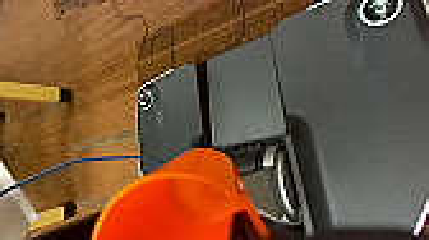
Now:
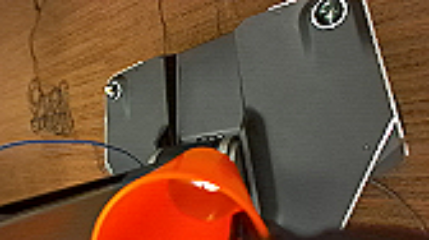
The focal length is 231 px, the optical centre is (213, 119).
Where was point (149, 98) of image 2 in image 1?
[182, 106]
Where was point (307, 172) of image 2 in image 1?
[363, 182]
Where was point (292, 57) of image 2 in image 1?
[338, 58]
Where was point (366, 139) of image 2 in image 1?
out of view
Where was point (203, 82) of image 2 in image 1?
[237, 88]
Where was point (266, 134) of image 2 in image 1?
[313, 141]
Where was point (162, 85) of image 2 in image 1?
[195, 93]
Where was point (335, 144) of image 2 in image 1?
[396, 151]
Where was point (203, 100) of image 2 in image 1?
[238, 107]
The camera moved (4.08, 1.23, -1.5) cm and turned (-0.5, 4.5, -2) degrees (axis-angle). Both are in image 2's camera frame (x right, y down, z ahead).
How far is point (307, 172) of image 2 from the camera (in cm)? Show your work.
Match in image 1: (363, 182)
Lens distortion: small
With the camera's turn undone = (363, 182) rotated by (0.5, -4.5, 2) degrees = (336, 182)
Parallax in x = 336 - 307 = 29 px
Pixels from centre = 336 - 213 = 123 px
Depth = (focal length * move right - pixels from centre * move ahead) / parallax = (231 * 4.08 - 123 * (-1.5)) / 29 = (942.48 - (-184.5)) / 29 = 1126.98 / 29 = 38.9 cm
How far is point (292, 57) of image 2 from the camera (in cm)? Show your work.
Match in image 1: (338, 58)
Lens distortion: small
With the camera's turn undone = (338, 58) rotated by (0.5, -4.5, 2) degrees = (318, 62)
Parallax in x = 318 - 292 = 26 px
Pixels from centre = 318 - 213 = 105 px
Depth = (focal length * move right - pixels from centre * move ahead) / parallax = (231 * 4.08 - 105 * (-1.5)) / 26 = (942.48 - (-157.5)) / 26 = 1099.98 / 26 = 42.3 cm
